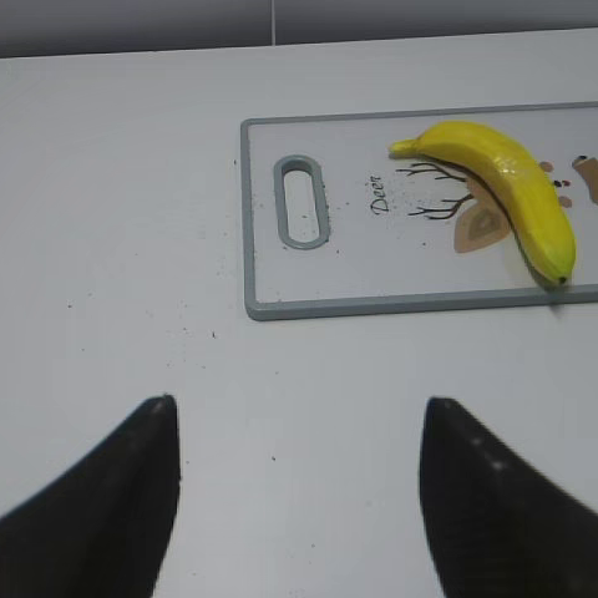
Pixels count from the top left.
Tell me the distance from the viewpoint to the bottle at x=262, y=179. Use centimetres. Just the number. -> Not in view.
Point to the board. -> x=385, y=280
